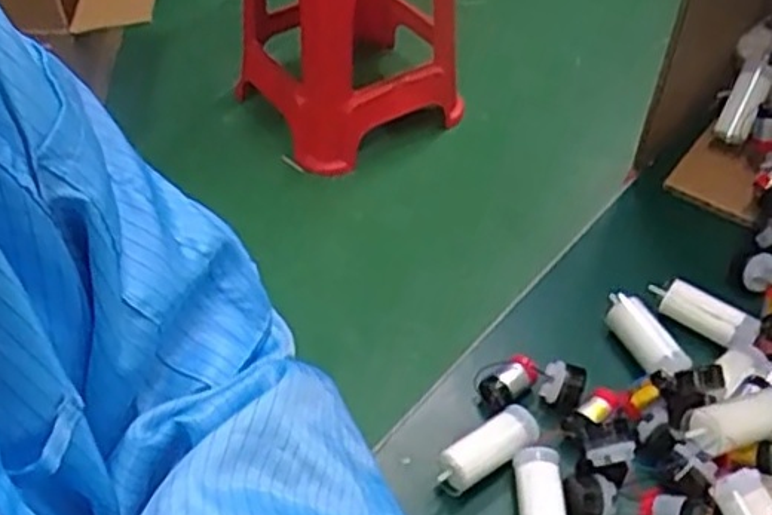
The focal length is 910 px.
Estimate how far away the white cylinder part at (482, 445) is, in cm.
41.9
